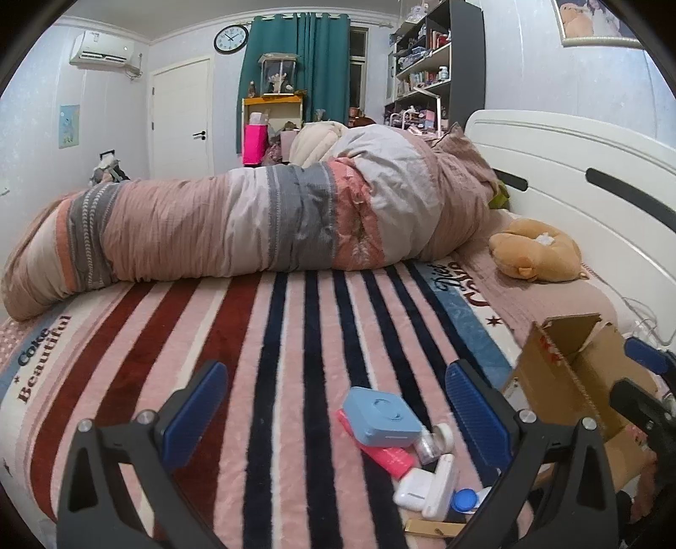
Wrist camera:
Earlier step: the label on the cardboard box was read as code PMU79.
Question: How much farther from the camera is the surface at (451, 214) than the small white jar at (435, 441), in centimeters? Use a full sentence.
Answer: The camera's distance to the surface at (451, 214) is greater than its distance to the small white jar at (435, 441) by 32.6 cm.

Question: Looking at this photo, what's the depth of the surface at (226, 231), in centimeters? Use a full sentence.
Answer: The distance from the camera to the surface at (226, 231) is 50.7 cm.

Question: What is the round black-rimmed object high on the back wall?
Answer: It is a wall clock.

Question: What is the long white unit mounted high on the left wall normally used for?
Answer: Cooling or heating the room's air.

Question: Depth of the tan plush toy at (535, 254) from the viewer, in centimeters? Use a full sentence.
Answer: Seen from the camera, the tan plush toy at (535, 254) lies at a depth of 46.2 cm.

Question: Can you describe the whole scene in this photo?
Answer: A bedroom is seen from a robot or gripper camera, with dark gripper fingers with blue pads in the foreground. A bed with a striped cover holds a rolled-up quilt, a plush toy, a cardboard box and a group of small items. Behind it are a white door, teal curtains and a tall grey shelf unit.

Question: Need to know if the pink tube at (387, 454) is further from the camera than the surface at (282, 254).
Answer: No

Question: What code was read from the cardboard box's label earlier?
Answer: The code read from the label was PMU79.

